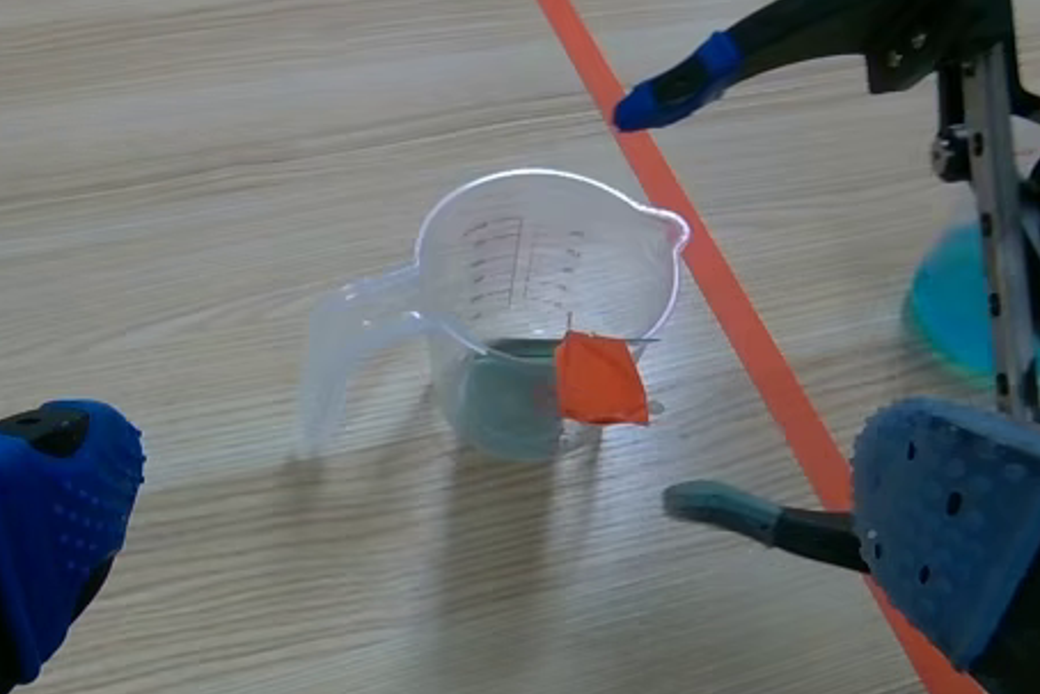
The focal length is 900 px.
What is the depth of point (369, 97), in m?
0.50
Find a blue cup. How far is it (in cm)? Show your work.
Position in the image: (951, 303)
Edges: (943, 238), (952, 366)
Size in the image = sqrt((952 - 943)**2 + (366 - 238)**2) = 128 px
True size ~ 5.9 cm
Distance = focal length * true size / size in the image = 900 * 5.9 / 128 = 41.5 cm
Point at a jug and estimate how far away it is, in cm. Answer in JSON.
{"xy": [548, 308], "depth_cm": 39.3}
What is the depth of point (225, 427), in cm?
38.3
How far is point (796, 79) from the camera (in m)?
0.52
